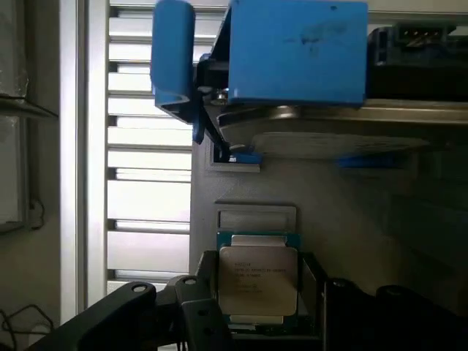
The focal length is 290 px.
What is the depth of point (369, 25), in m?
0.208
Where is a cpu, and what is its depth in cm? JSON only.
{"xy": [257, 281], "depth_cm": 14.0}
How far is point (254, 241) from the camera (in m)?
0.146
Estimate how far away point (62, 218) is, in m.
0.221
